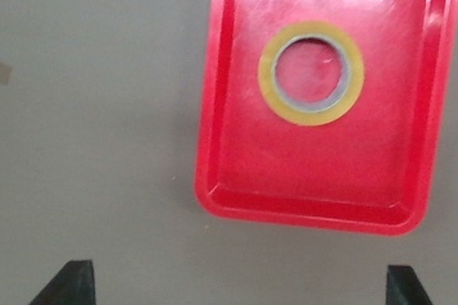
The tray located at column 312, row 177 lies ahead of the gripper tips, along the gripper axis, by 410mm.
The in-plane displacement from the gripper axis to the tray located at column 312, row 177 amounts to 55mm right and 84mm down.
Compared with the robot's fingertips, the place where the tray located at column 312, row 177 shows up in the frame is higher.
